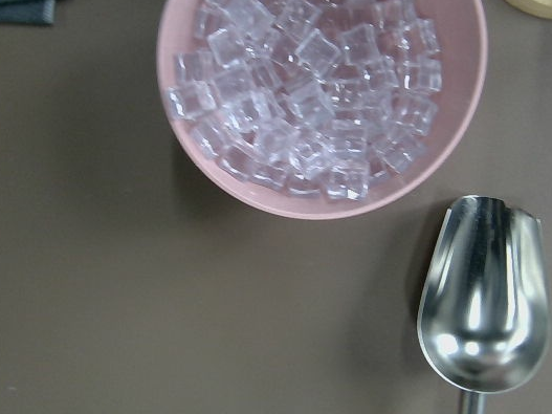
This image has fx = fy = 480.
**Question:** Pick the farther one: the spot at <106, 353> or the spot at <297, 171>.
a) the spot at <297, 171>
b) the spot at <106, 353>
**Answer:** b) the spot at <106, 353>

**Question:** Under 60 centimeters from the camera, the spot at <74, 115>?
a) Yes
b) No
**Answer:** a) Yes

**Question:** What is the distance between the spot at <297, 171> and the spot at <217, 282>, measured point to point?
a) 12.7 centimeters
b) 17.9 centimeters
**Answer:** a) 12.7 centimeters

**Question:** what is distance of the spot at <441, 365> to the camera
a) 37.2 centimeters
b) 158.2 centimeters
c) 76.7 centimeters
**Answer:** a) 37.2 centimeters

